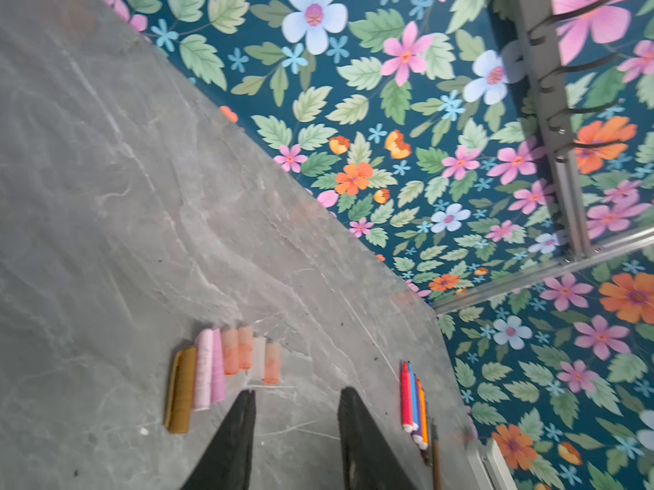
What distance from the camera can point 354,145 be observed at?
530 mm

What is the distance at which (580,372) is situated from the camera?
71.9 centimetres

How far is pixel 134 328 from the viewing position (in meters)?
0.195

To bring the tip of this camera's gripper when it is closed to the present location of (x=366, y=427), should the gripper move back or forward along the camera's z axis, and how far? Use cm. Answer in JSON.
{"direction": "back", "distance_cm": 1.9}

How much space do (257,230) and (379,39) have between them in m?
0.319

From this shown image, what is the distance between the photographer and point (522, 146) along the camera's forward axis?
568 millimetres

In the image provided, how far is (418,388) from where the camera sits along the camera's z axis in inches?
21.00

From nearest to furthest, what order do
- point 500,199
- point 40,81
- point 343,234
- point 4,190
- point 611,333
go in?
point 4,190, point 40,81, point 343,234, point 500,199, point 611,333

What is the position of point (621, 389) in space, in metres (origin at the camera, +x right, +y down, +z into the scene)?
(0.642, 0.297, 0.671)

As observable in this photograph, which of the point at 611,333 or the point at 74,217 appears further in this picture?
the point at 611,333

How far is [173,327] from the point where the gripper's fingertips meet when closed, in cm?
17.6

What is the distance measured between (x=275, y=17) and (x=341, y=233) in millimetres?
359

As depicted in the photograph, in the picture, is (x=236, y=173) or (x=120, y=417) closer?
(x=120, y=417)

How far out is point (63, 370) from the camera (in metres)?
0.154

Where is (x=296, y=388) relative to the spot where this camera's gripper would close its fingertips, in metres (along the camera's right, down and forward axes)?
(-0.025, 0.100, 0.212)

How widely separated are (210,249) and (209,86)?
0.932ft

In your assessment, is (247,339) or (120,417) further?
(247,339)

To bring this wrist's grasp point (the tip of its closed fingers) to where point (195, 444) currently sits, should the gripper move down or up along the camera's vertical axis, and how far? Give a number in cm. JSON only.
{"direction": "down", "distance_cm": 9.1}

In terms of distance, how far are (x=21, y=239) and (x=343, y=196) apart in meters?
0.517

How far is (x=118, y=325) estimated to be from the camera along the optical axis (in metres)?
0.188

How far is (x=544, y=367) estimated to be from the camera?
762mm

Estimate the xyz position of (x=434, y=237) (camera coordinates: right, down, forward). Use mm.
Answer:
(269, -18, 736)

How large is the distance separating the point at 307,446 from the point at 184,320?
0.179 m

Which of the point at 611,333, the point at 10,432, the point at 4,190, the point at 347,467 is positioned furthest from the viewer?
the point at 611,333

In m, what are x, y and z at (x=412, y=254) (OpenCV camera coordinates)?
(0.226, 0.024, 0.776)

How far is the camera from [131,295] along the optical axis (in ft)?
0.668

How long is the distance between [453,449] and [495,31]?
70.1 cm
